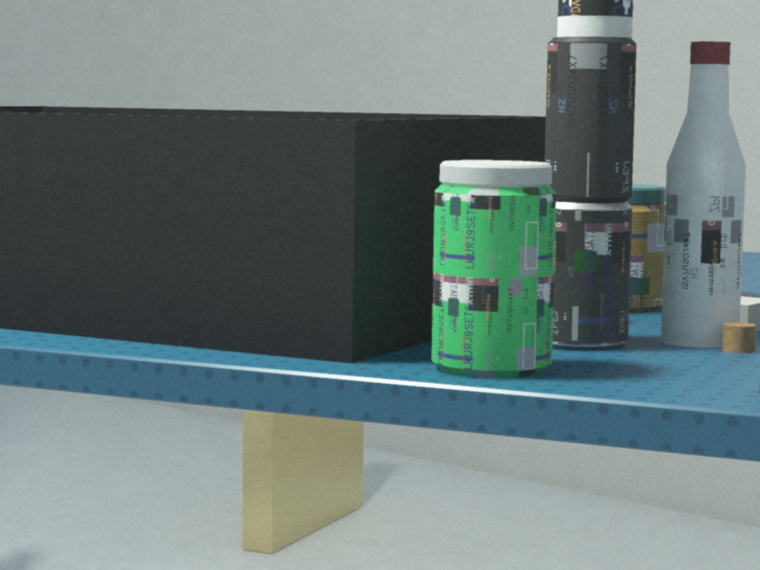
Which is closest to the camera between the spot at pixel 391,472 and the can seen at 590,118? the can seen at 590,118
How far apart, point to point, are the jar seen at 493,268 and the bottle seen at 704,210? 0.8 feet
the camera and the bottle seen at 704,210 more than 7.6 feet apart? no
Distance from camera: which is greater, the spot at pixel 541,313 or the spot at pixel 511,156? the spot at pixel 511,156
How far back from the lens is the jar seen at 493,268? 3.6 feet
